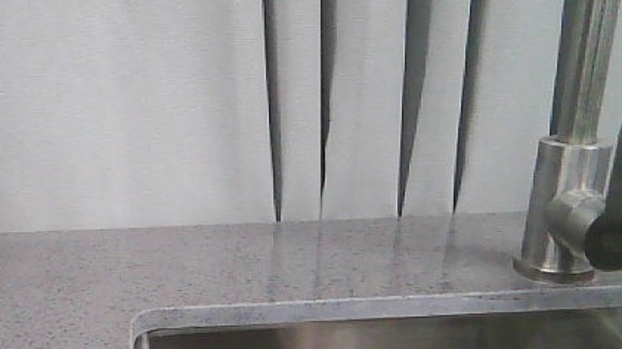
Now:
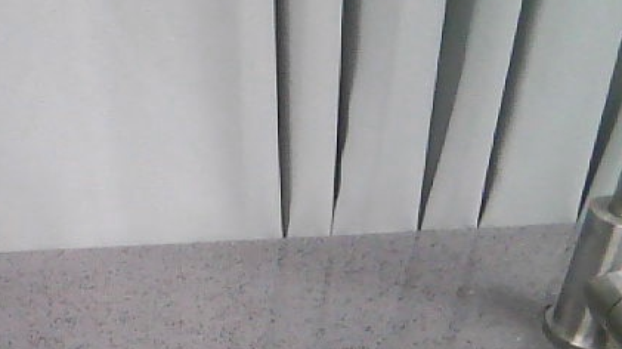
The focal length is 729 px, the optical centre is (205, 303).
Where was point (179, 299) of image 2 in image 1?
[182, 256]
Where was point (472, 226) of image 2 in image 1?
[447, 213]
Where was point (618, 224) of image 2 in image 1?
[566, 146]
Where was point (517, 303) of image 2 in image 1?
[490, 255]
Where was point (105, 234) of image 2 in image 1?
[115, 217]
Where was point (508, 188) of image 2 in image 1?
[477, 174]
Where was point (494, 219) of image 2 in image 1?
[466, 207]
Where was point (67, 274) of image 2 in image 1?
[80, 244]
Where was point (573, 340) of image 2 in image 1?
[541, 267]
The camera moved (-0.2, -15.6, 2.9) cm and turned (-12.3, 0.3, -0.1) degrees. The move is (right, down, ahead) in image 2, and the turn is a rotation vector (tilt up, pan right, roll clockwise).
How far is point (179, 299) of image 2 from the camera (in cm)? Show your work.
In image 1: (182, 256)
Lens distortion: small
With the camera's turn undone = (182, 256) rotated by (12.3, -0.3, 0.1) degrees = (177, 94)
Disparity in y = 94 − 299 = -205 px
Pixels from centre = 94 − 303 = -209 px
Depth = (focal length × move down − pixels from centre × move ahead) ÷ disparity = (729 × (-15.6) − (-209) × 2.9) ÷ (-205) = (-11372.4 − (-606.1)) ÷ (-205) = -10766.3 ÷ (-205) = 52.5 cm
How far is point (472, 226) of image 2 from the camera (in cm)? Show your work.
In image 1: (447, 213)
Lens distortion: small
With the camera's turn undone = (447, 213) rotated by (12.3, -0.3, 0.1) degrees = (455, 48)
Disparity in y = 48 − 226 = -178 px
Pixels from centre = 48 − 303 = -255 px
Depth = (focal length × move down − pixels from centre × move ahead) ÷ disparity = (729 × (-15.6) − (-255) × 2.9) ÷ (-178) = (-11372.4 − (-739.5)) ÷ (-178) = -10632.9 ÷ (-178) = 59.7 cm
